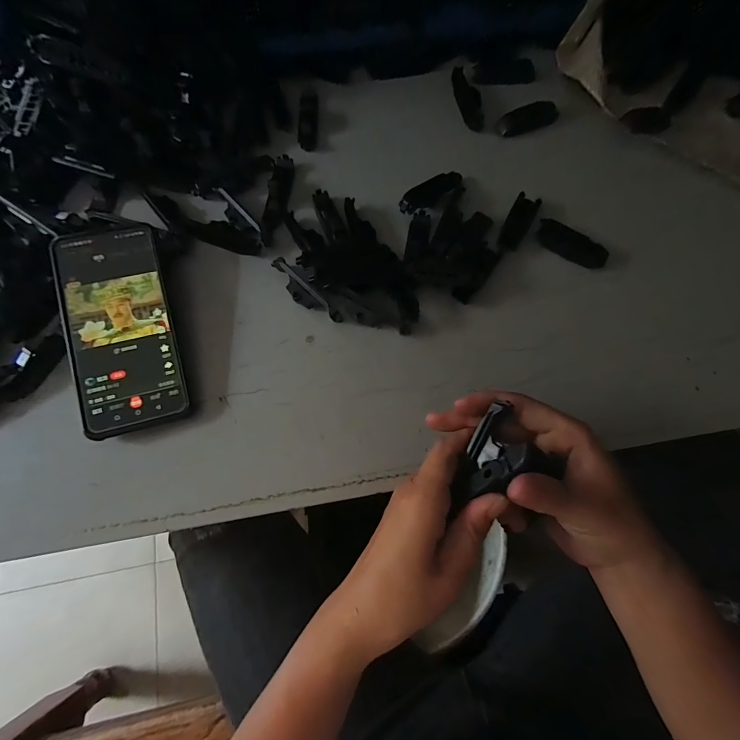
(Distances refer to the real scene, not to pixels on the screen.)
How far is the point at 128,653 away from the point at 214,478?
0.76 m

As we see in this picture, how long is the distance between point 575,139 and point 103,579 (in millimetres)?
1118

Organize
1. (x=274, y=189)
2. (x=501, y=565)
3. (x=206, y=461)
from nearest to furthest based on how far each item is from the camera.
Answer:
1. (x=206, y=461)
2. (x=274, y=189)
3. (x=501, y=565)

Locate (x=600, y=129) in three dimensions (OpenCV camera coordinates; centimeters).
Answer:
(23.4, -24.4, 37.4)

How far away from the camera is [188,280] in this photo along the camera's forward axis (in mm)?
331

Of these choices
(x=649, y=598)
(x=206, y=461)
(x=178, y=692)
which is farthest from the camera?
(x=178, y=692)

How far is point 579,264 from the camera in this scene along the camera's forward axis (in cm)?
34.0

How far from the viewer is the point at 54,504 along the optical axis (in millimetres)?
285

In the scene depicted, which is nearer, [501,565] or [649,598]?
[649,598]

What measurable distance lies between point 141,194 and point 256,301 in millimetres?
161

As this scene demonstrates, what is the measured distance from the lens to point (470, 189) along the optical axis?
1.172ft

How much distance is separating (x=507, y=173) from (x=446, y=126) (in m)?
0.08

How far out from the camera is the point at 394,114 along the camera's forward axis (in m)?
0.39

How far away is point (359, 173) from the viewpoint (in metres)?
0.37

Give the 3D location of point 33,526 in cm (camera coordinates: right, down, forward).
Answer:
(-25.5, 11.9, 28.0)

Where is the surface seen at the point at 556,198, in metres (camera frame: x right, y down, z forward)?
(0.180, -0.165, 0.355)

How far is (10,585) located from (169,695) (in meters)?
0.39

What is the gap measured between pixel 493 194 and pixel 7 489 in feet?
1.59

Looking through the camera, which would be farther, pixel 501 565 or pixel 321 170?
pixel 501 565

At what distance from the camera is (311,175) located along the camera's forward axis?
36.6 cm

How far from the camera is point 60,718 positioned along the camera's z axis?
22.47 inches

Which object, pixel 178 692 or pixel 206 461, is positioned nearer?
pixel 206 461

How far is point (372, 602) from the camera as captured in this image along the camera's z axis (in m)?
0.20
